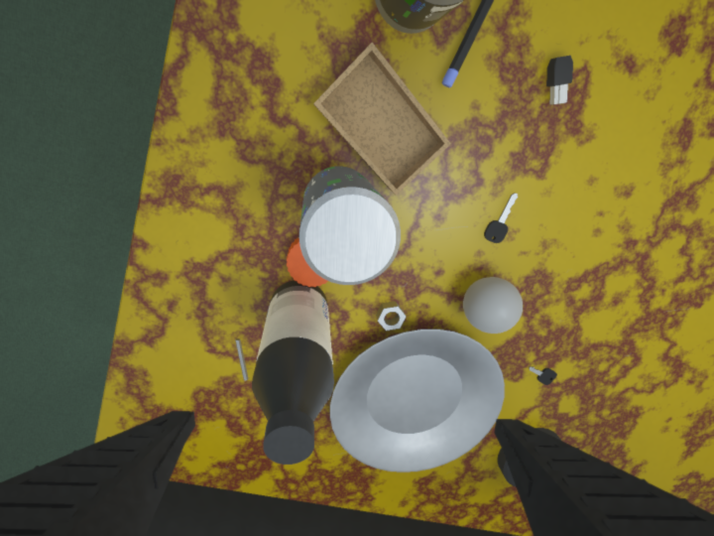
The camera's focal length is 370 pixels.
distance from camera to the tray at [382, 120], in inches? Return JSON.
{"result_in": 12.8}
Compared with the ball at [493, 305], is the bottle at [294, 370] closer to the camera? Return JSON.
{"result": true}
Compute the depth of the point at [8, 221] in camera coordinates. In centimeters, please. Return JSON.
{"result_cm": 92.1}
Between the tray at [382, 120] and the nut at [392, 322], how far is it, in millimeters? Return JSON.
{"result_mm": 200}
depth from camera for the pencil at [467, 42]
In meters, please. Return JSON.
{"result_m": 0.305}
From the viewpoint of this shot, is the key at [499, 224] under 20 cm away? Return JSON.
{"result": false}
